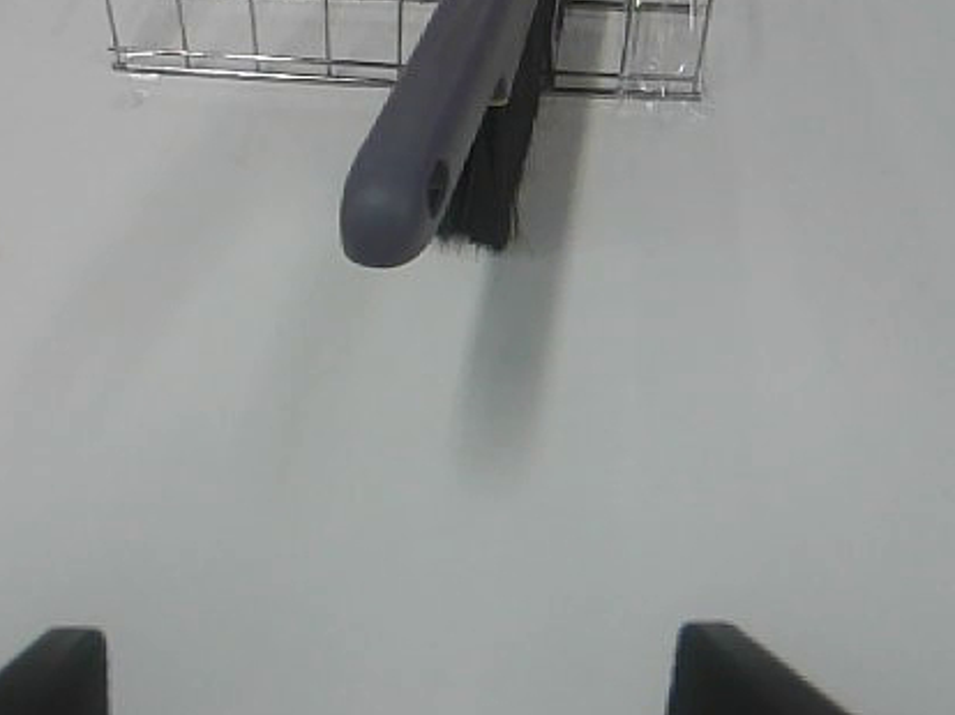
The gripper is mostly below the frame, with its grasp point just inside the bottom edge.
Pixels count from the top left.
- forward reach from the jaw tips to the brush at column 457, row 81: 27 cm.
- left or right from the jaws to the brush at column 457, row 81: Right.
